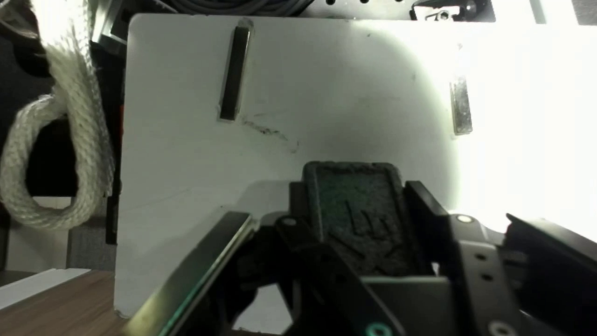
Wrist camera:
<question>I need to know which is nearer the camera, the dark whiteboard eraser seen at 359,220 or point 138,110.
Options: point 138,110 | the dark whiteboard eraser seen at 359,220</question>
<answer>the dark whiteboard eraser seen at 359,220</answer>
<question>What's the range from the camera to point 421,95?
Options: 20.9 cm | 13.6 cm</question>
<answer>20.9 cm</answer>
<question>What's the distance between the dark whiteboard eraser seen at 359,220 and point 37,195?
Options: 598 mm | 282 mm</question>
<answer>282 mm</answer>
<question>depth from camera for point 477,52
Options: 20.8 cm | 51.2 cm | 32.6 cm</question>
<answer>20.8 cm</answer>
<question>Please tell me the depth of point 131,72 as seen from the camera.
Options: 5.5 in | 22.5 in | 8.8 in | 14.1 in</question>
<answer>8.8 in</answer>
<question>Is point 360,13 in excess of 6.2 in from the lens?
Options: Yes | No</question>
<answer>Yes</answer>
